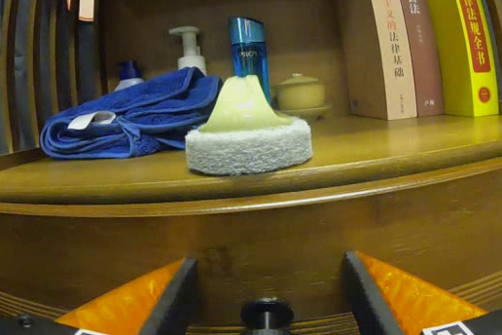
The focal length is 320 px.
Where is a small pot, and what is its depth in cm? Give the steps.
Pixel: (301, 92)
Opposite edges: (274, 91), (324, 91)
Size in the image = 324 - 274 = 50 px
True size ≈ 7.4 cm
Depth = focal length * true size / size in the image = 320 * 7.4 / 50 = 47.4 cm
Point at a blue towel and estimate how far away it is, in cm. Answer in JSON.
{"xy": [159, 108], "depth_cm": 30.2}
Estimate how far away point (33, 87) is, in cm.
32.6
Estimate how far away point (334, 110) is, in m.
0.547
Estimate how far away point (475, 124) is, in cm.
25.0
